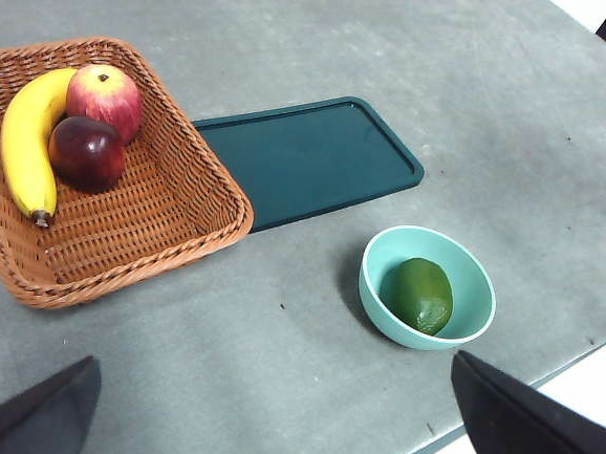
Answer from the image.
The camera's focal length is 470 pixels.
The left-right offset of the bowl near column 472, row 320 with respect to the end effector is 0.168 m right.
In the plane at right angles to the fingers, the tool must move to align with the red-orange apple near column 104, row 96 by 0.158 m left and 0.051 m up.
Only counting the approach direction, the avocado near column 417, row 295 is forward of the fingertip plane by 0.272 m.
The in-plane displacement between the gripper axis and the dark maroon fruit near column 87, row 152 amounts to 0.163 m left and 0.008 m up.
The gap from the gripper tips to the banana near column 27, row 137 is around 0.383 m.
The dark maroon fruit near column 87, row 152 sits 0.405 m from the camera.
